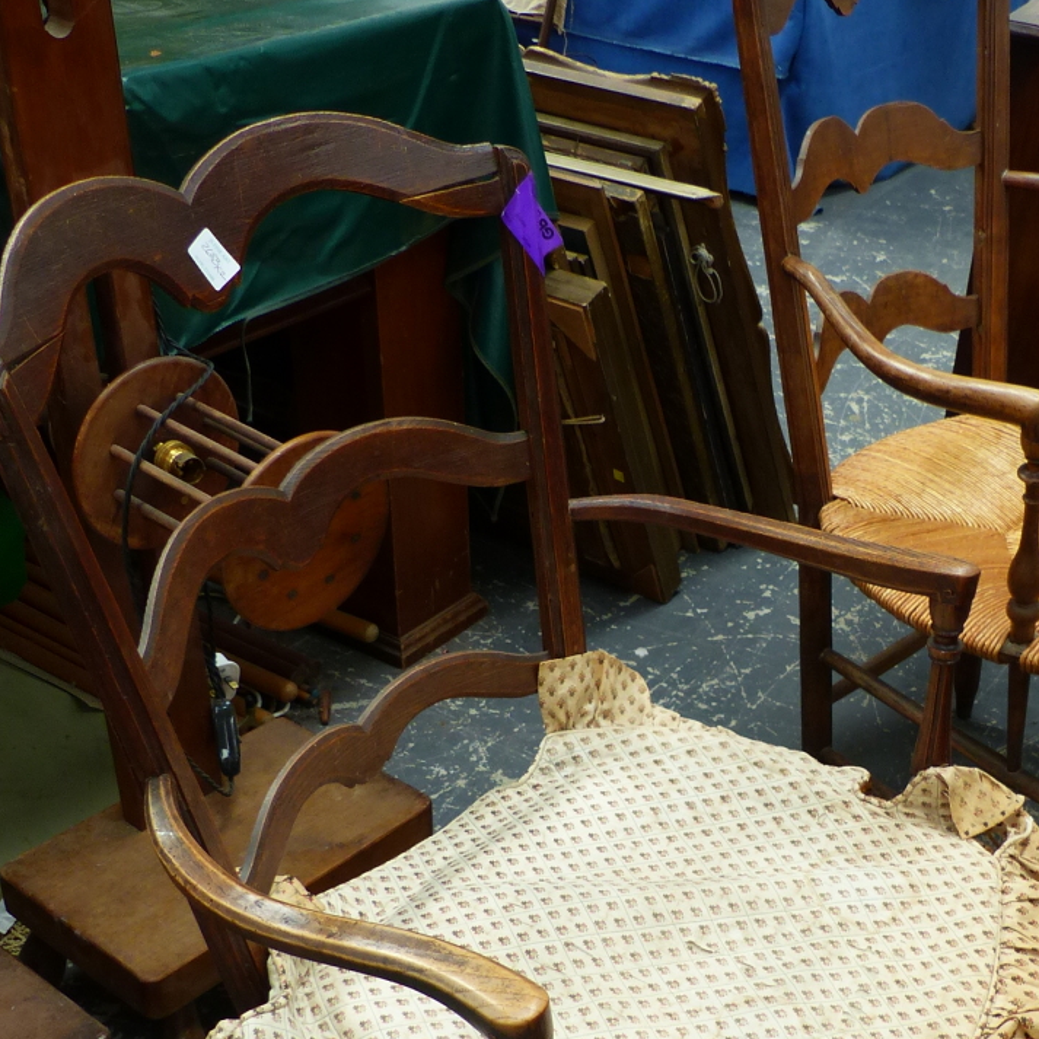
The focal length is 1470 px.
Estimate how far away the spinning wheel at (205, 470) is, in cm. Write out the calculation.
Edge pixels: (90, 406), (369, 569)
True span ≈ 30.3 cm
Span in the image = √((369 - 90)² + (569 - 406)²) = 323 px
Distance from the camera = focal length · true span / span in the image = 1470 · 30.3 / 323 = 137.9 cm
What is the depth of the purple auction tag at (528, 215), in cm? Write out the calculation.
Edge pixels: (527, 172), (541, 272)
True span ≈ 9.3 cm
Span in the image = √((541 - 527)² + (272 - 172)²) = 101 px
Distance from the camera = focal length · true span / span in the image = 1470 · 9.3 / 101 = 135.4 cm
